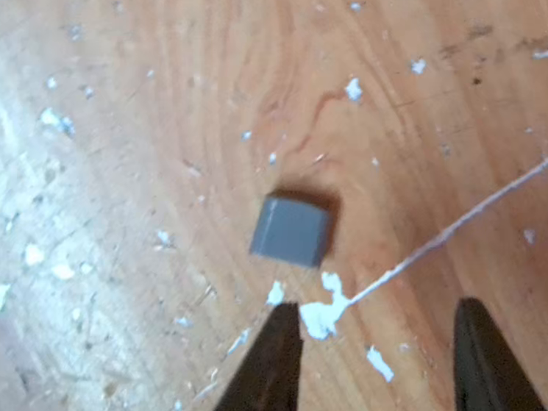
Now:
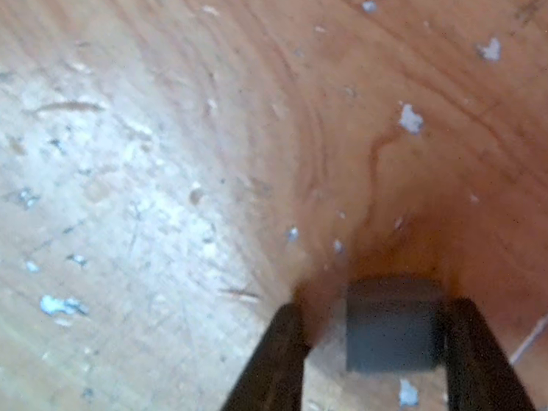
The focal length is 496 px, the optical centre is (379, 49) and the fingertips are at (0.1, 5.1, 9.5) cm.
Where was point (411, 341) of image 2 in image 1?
[298, 251]
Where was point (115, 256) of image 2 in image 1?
[115, 101]
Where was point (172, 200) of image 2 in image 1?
[174, 77]
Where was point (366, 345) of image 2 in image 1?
[266, 242]
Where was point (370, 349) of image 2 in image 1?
[267, 246]
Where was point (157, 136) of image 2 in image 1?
[186, 28]
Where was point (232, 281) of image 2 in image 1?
[188, 155]
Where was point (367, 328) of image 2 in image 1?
[273, 228]
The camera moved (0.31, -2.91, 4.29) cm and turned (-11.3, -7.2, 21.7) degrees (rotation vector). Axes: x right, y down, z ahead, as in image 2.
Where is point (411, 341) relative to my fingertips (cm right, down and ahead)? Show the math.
In image 1: (298, 251)
Lens distortion: small
Corrected for the turn = (298, 251) rotated by (11.3, 7.2, -21.7) degrees = (420, 149)
Parallax in y = 149 − 341 = -192 px
Pixels from centre = 149 − 49 = 100 px
Depth = (focal length × move down − pixels from centre × move ahead) ÷ parallax = (496 × (-2.91) − 100 × 4.29) ÷ (-192) = (-1443.36 − 429) ÷ (-192) = -1872.36 ÷ (-192) = 9.8 cm
Right of the camera ≈ 0.6 cm
Down from the camera ≈ 5.4 cm
From the fingertips = (right, down, depth) − fingertips = (0.6, 5.4, 9.8) − (0.1, 5.1, 9.5) = (0.5, 0.3, 0.3) cm
Between the fingers? yes
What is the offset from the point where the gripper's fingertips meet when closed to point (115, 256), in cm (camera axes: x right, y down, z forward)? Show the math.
In image 1: (115, 101)
Lens distortion: small
Corrected for the turn = (115, 101) rotated by (11.3, 7.2, -21.7) degrees = (210, 81)
Parallax in y = 81 − 256 = -175 px
Pixels from centre = 81 − 49 = 32 px
Depth = (focal length × move down − pixels from centre × move ahead) ÷ parallax = (496 × (-2.91) − 32 × 4.29) ÷ (-175) = (-1443.36 − 137.28) ÷ (-175) = -1580.64 ÷ (-175) = 9.0 cm
Right of the camera ≈ -4.8 cm
Down from the camera ≈ 3.5 cm
From the fingertips = (right, down, depth) − fingertips = (-4.8, 3.5, 9.0) − (0.1, 5.1, 9.5) = (-4.9, -1.6, -0.5) cm
Between the fingers? maybe
